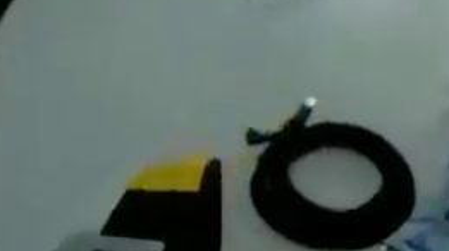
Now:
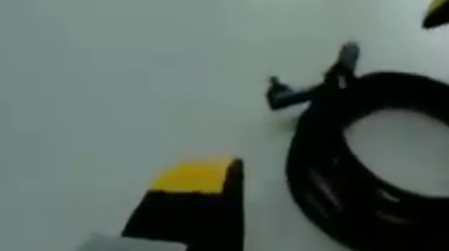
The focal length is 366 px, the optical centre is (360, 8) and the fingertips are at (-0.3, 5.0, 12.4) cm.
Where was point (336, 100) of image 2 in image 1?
[285, 143]
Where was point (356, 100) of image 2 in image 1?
[302, 143]
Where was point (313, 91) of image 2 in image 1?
[274, 135]
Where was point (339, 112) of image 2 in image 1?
[288, 152]
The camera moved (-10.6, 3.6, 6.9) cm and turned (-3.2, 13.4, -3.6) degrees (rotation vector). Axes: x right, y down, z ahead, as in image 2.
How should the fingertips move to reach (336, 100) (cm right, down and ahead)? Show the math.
Match in image 1: (285, 143)
Lens distortion: large, but it mostly cancels out here
Without the rotation = (285, 143) rotated by (3.2, -13.4, 3.6) degrees = (183, 122)
Shift in x = 183 - 336 = -153 px
Pixels from centre = 183 - 360 = -177 px
Depth = (focal length * move right - pixels from centre * move ahead) / shift = (366 * (-10.6) - (-177) * 6.9) / (-153) = (-3879.6 - (-1221.3)) / (-153) = -2658.3 / (-153) = 17.4 cm
Right of the camera = (x - centre x) * depth / focal length = (336 - 360) * 17.4 / 366 = -1.1 cm
Down from the camera = (y - centre y) * depth / focal length = (100 - 8) * 17.4 / 366 = 4.4 cm
Offset = (right, down, depth) - fingertips = (-1.1, 4.4, 17.4) - (-0.3, 5.0, 12.4) = (-0.8, -0.6, 5.0) cm
Would closing now pinch that exact spot? no
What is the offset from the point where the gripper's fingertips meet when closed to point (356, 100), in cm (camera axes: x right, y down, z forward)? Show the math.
Match in image 1: (302, 143)
Lens distortion: small
Without the rotation = (302, 143) rotated by (3.2, -13.4, 3.6) degrees = (203, 122)
Shift in x = 203 - 356 = -153 px
Pixels from centre = 203 - 360 = -157 px
Depth = (focal length * move right - pixels from centre * move ahead) / shift = (366 * (-10.6) - (-157) * 6.9) / (-153) = (-3879.6 - (-1083.3)) / (-153) = -2796.3 / (-153) = 18.3 cm
Right of the camera = (x - centre x) * depth / focal length = (356 - 360) * 18.3 / 366 = -0.2 cm
Down from the camera = (y - centre y) * depth / focal length = (100 - 8) * 18.3 / 366 = 4.6 cm
Offset = (right, down, depth) - fingertips = (-0.2, 4.6, 18.3) - (-0.3, 5.0, 12.4) = (0.1, -0.4, 5.9) cm
Would closing now pinch that exact spot? no
